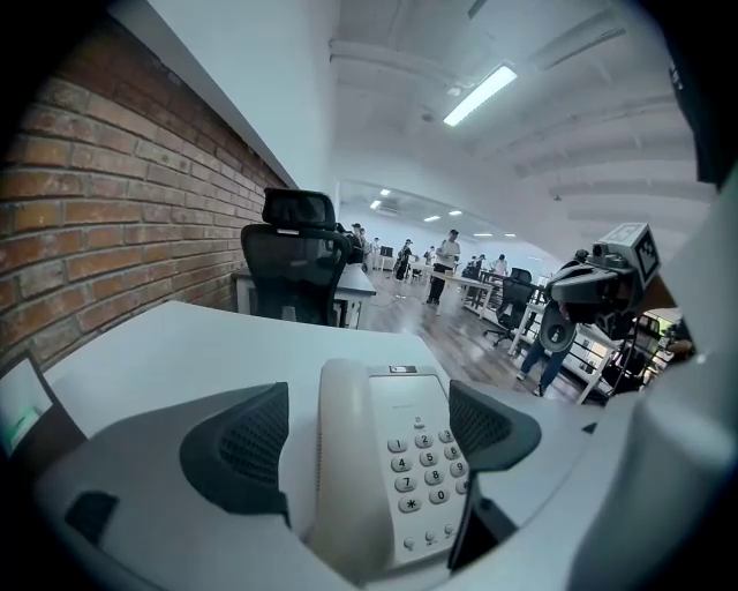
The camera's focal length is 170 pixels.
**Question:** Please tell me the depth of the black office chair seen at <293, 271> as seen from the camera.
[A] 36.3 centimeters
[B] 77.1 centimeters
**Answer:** B

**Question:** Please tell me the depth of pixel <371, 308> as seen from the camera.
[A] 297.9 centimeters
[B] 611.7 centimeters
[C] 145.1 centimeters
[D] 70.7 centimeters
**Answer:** A

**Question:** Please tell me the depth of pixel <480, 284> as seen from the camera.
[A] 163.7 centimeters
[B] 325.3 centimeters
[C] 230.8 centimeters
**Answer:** B

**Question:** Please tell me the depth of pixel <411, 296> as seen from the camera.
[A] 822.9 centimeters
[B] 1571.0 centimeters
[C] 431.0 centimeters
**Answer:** C

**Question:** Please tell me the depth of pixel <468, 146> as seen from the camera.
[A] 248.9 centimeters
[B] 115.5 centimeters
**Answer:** A

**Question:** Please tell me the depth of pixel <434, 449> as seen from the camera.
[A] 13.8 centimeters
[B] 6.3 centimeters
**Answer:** A

